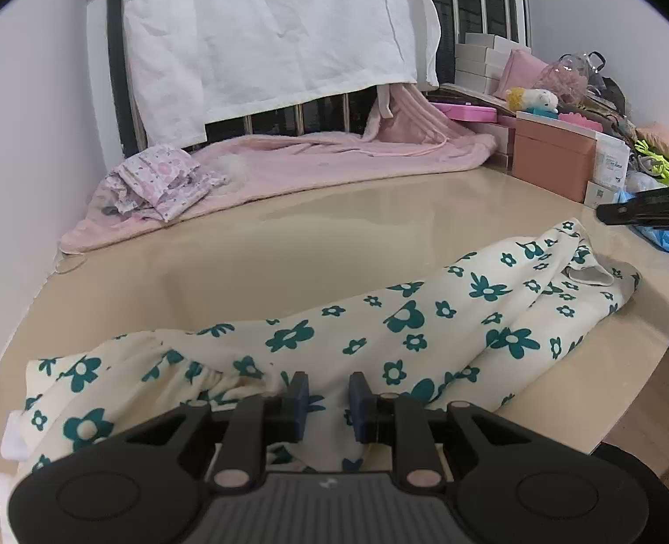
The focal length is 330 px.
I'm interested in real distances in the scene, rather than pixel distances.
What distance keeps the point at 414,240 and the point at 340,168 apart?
0.978ft

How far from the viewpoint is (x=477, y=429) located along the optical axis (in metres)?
0.072

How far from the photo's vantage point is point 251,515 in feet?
0.147

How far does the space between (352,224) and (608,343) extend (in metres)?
0.296

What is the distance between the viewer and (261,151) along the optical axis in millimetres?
697

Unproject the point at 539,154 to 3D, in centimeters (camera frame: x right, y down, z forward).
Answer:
(39.8, -24.0, 52.4)

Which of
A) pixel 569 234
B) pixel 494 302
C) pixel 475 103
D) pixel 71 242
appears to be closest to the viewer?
pixel 494 302

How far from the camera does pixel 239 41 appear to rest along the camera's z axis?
1.876 ft

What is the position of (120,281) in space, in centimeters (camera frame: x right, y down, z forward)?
(-23.9, 0.5, 31.3)

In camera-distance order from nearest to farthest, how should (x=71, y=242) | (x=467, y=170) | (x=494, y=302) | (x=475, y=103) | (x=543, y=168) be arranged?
1. (x=494, y=302)
2. (x=71, y=242)
3. (x=543, y=168)
4. (x=467, y=170)
5. (x=475, y=103)

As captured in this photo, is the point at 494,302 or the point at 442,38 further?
the point at 442,38

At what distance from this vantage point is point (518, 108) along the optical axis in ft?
1.835

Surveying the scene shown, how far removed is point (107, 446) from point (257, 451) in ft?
0.126

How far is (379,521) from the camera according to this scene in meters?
0.044

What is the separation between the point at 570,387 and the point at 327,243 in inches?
10.38

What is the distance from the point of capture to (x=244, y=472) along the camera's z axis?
5.7 cm

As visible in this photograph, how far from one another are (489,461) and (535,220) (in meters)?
0.432

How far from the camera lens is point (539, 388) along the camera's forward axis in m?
0.161

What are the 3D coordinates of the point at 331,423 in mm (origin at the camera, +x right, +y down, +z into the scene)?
(-1, 64, 130)

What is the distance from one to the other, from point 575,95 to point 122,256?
94.3cm

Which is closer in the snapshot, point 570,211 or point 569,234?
point 569,234

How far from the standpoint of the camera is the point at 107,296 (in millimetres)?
290

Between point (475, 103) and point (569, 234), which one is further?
point (475, 103)
